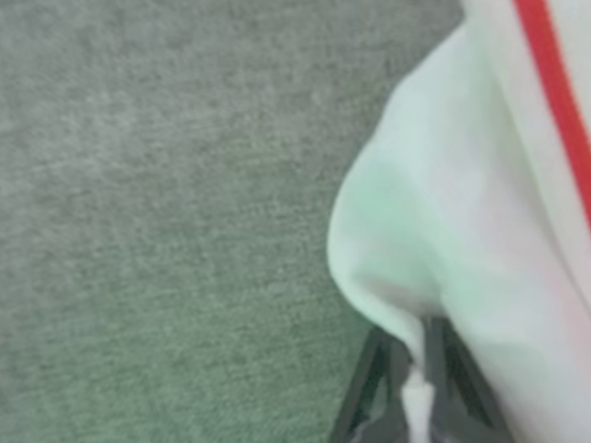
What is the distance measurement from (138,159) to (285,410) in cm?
4.8

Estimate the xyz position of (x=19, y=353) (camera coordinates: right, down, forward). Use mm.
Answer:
(-46, 22, 112)

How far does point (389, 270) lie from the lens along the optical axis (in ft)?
0.305

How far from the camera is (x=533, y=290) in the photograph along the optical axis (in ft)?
0.285

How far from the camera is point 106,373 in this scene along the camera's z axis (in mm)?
109

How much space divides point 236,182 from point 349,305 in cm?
2.8

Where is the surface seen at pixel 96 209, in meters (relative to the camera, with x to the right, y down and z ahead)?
(-0.032, -0.002, 0.110)

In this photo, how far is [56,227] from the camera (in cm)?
11.1

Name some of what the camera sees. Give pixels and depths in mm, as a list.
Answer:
- white sleeve (448,225): 87 mm

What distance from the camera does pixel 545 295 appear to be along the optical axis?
0.087m

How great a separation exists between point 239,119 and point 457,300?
0.154 feet

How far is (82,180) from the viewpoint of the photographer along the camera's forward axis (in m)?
0.110

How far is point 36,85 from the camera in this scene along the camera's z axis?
113 mm

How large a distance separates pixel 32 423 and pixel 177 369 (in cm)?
2.7

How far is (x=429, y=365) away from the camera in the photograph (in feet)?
0.275
